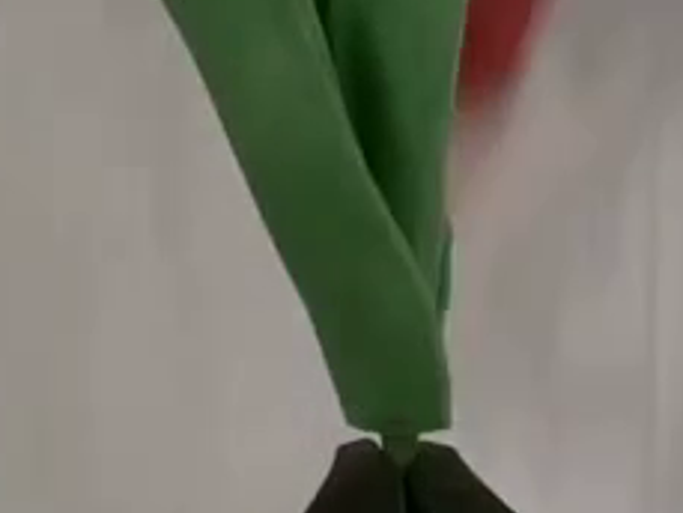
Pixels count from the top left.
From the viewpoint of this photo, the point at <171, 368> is 30.3 centimetres away.
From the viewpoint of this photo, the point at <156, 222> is 32.7 centimetres away.
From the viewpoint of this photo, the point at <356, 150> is 10.3 centimetres away.
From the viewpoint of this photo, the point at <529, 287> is 32.5 centimetres away.
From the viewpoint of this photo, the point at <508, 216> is 33.6 centimetres away.
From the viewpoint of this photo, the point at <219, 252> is 32.3 centimetres away.
